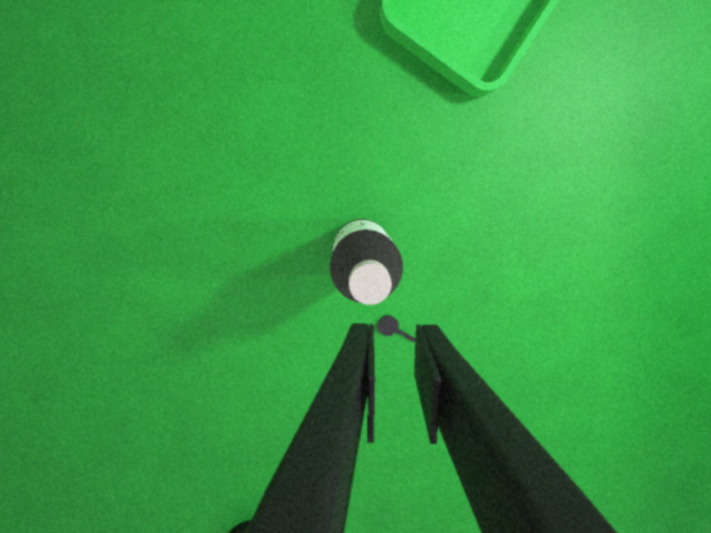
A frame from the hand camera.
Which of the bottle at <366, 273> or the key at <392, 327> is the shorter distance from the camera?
bottle
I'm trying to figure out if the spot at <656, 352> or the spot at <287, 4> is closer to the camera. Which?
spot at <287, 4>
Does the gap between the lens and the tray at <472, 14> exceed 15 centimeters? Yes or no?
yes
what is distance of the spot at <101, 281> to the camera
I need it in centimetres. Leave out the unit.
42.0
